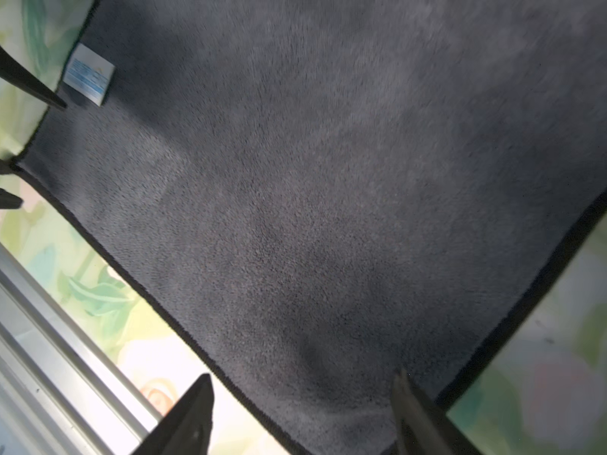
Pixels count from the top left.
Input: Give me the depth of the spot at x=416, y=364.
a: 8.0 cm
b: 4.9 cm
c: 20.7 cm
d: 12.8 cm
Output: d
Input: Give the depth of the spot at x=304, y=66 relative to the camera.
a: 14.2 cm
b: 8.5 cm
Output: a
Input: Find the depth of the spot at x=12, y=160.
a: 28.5 cm
b: 7.3 cm
c: 18.1 cm
d: 11.5 cm
Output: c
Input: Checking: how far is the spot at x=212, y=120 from my camera right now?
a: 4.3 cm
b: 15.1 cm
c: 8.1 cm
d: 2.3 cm
Output: b
Input: Depth to the spot at x=153, y=199, please.
a: 48.4 cm
b: 27.6 cm
c: 15.8 cm
Output: c
Input: How far does the camera sit from the spot at x=494, y=346?
a: 8.0 cm
b: 12.3 cm
c: 5.2 cm
Output: b
Input: How far from the spot at x=153, y=199 is the spot at x=212, y=120?
a: 9.5 cm
b: 5.9 cm
Output: b
Input: Depth to the spot at x=191, y=30, please.
a: 9.7 cm
b: 15.6 cm
Output: b
